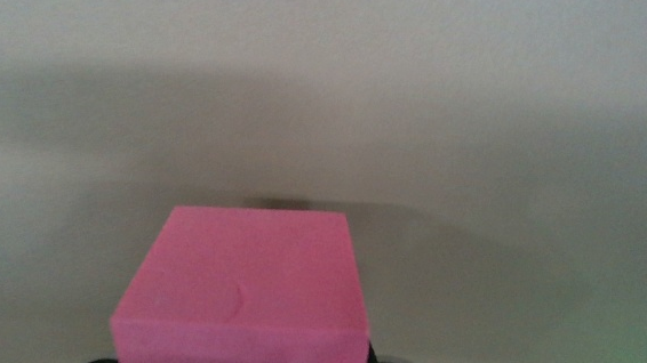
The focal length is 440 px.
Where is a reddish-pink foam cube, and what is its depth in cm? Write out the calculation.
Position in the image: (239, 320)
Opposite edges: (111, 325), (367, 325)
Span in the image = 367 − 111 = 256 px
True span ≈ 6.1 cm
Depth = focal length × true span ÷ span in the image = 440 × 6.1 ÷ 256 = 10.5 cm
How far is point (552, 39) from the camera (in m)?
0.156
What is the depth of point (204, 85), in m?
0.169
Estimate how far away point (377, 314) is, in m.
0.205
